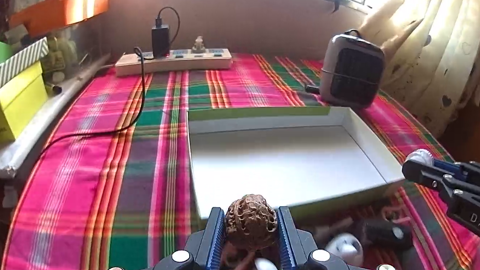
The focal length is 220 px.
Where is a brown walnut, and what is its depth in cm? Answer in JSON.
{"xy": [249, 220], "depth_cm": 10.6}
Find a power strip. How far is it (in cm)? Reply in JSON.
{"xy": [213, 58], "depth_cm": 42.9}
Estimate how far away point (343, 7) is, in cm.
52.4
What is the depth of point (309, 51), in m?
0.620
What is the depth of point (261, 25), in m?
0.555
